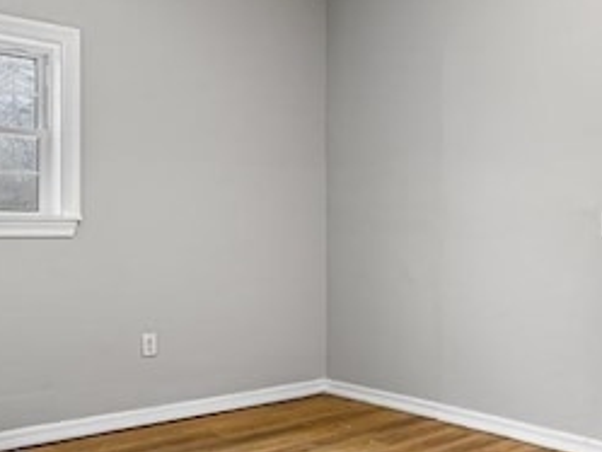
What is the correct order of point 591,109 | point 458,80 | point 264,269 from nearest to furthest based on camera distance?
point 591,109, point 458,80, point 264,269

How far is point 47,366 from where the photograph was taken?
386 centimetres

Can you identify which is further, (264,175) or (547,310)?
(264,175)

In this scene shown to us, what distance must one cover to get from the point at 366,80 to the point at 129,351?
2132 mm

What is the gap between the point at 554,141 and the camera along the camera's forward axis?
3349 millimetres

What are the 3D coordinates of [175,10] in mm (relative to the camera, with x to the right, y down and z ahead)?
(-683, -1212, 4348)

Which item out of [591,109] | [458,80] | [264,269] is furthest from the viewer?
[264,269]

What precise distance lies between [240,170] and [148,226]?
67 centimetres

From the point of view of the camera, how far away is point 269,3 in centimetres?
469

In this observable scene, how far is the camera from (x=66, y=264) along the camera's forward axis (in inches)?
156

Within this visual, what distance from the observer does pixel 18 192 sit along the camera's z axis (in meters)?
3.93

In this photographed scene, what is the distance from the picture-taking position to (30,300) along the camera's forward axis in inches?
151

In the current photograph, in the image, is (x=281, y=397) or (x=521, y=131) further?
(x=281, y=397)

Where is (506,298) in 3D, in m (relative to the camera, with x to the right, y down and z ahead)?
(1.06, 0.37, 3.58)

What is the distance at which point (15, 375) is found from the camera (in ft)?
12.4

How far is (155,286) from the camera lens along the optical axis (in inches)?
166

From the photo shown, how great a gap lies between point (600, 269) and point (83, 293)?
263 centimetres

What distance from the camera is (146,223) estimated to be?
4195 mm

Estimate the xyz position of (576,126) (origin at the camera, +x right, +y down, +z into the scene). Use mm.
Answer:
(1289, -462, 3249)

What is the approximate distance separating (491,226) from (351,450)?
1.35m

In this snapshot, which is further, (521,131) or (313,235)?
(313,235)

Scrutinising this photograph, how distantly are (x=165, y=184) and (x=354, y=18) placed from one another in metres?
1.59

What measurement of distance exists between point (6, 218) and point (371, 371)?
218 centimetres
